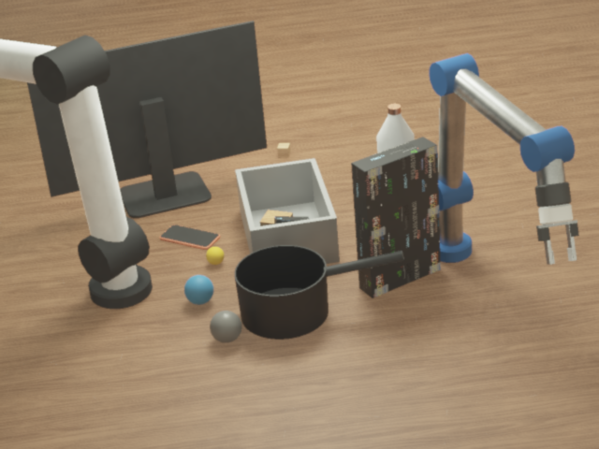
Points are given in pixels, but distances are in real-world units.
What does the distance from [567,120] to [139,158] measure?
3.870ft

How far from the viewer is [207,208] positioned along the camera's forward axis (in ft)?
10.50

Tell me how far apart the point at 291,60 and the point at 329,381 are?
1.64 metres

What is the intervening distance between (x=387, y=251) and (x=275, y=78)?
1.23m

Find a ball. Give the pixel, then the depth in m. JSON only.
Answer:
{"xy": [226, 326], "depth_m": 2.654}

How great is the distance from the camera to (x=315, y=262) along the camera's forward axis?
9.108 ft

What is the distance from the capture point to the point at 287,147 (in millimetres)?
3389

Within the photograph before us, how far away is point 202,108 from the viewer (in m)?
3.19

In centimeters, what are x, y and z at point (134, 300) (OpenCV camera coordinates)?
(-37.2, 17.2, 283.7)

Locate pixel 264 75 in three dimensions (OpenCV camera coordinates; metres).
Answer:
(-0.108, -0.460, 3.878)

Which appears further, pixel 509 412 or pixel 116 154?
pixel 116 154

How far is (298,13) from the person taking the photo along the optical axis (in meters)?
4.29

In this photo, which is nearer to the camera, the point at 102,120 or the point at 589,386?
the point at 589,386

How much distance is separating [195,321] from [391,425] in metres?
0.56

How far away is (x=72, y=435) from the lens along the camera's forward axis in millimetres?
2473

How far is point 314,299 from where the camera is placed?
2671mm

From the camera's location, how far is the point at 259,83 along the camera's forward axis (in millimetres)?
3205

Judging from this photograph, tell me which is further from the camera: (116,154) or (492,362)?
(116,154)
